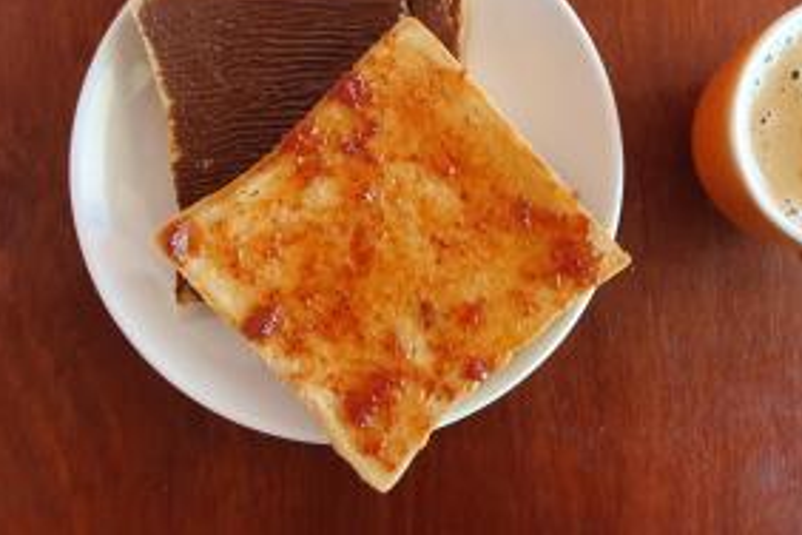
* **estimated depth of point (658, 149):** 57.9 centimetres
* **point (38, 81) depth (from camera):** 56.9 centimetres
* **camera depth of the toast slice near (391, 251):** 53.3 centimetres
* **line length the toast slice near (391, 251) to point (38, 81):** 13.6 centimetres
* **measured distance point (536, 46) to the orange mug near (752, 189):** 8.7 centimetres
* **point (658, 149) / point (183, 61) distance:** 15.9 centimetres
